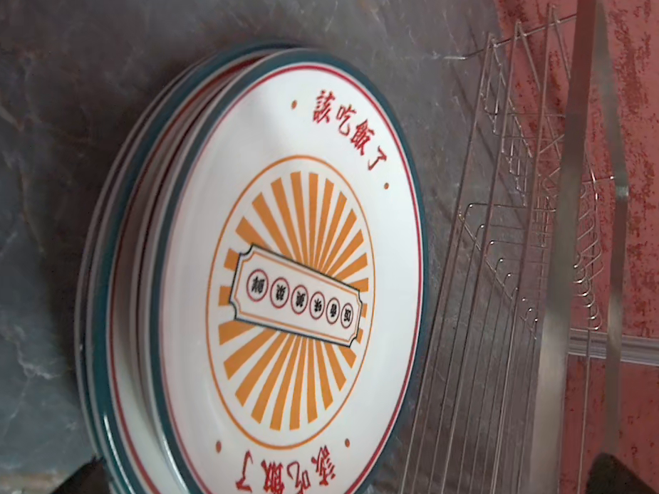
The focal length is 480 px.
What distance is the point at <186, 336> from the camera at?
Approximately 15.4 cm.
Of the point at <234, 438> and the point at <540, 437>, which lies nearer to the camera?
The point at <234, 438>.
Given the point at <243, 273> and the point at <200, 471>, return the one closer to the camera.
The point at <200, 471>.
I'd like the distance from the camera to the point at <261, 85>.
Approximately 17.2 cm.
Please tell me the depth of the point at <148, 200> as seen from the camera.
Approximately 14.2 cm.
